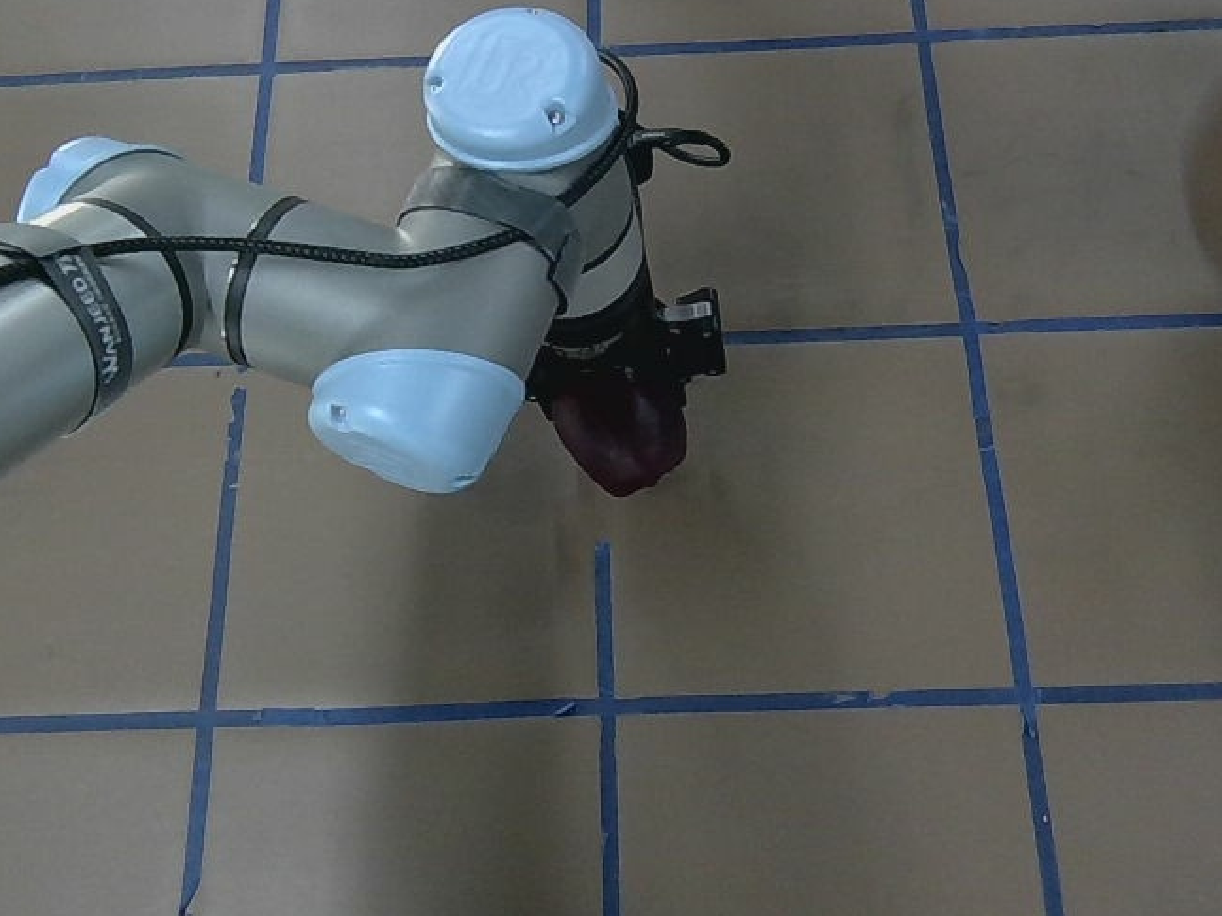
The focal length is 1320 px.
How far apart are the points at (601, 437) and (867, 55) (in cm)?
39.0
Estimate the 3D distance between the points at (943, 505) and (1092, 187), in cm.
25.8
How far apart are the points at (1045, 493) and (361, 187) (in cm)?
50.5
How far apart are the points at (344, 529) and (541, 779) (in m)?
0.199
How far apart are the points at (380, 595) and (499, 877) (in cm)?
18.2
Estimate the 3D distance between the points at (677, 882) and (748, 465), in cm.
25.4
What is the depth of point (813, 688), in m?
0.784
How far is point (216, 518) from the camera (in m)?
0.847
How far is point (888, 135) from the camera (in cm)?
94.0
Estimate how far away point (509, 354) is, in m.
0.523
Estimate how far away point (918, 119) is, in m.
0.943
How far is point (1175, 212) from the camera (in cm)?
90.1
